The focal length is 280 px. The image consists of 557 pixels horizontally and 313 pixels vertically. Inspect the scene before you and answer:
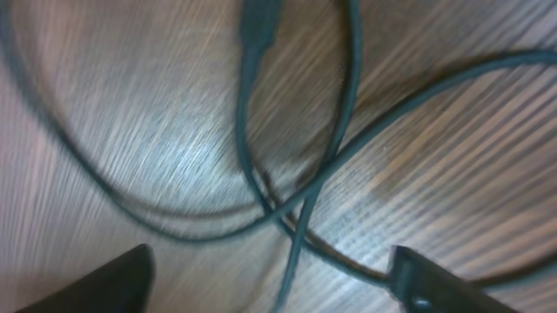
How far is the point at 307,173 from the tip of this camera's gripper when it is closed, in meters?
0.034

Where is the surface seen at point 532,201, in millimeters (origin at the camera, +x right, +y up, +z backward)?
(90, -16, -98)

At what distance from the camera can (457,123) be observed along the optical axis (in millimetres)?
91

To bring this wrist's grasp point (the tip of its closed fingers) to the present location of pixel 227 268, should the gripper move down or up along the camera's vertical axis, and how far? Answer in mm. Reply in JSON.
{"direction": "down", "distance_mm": 24}

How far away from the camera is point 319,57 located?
0.295ft

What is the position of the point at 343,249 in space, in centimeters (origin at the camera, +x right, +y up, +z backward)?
(3.0, -4.2, -12.5)

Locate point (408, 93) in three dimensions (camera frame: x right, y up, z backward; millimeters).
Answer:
(42, 20, -89)

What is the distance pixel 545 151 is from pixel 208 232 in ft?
0.437

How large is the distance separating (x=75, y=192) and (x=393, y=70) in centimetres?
15.6

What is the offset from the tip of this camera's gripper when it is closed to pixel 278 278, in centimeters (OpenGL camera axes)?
(0.2, -2.7, -4.7)

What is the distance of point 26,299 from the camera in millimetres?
206

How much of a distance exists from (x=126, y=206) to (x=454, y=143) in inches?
5.67

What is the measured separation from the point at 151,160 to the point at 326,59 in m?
0.084

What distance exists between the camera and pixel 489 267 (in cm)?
11.4

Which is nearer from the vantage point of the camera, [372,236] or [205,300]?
[372,236]

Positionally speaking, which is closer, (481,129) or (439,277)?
(439,277)

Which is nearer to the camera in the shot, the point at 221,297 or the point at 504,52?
the point at 504,52

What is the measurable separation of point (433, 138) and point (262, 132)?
0.059 meters

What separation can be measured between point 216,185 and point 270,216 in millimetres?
27

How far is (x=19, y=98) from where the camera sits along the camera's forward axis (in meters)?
0.121

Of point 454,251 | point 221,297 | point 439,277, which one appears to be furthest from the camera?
point 221,297

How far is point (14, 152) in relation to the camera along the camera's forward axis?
0.138m

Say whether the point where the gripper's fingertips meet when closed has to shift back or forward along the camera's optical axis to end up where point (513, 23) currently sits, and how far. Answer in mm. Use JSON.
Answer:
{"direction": "back", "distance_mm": 19}

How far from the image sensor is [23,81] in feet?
0.382

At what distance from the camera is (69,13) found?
0.099 m

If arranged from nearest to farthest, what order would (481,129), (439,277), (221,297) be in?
1. (439,277)
2. (481,129)
3. (221,297)

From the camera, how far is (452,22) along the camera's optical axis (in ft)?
0.257
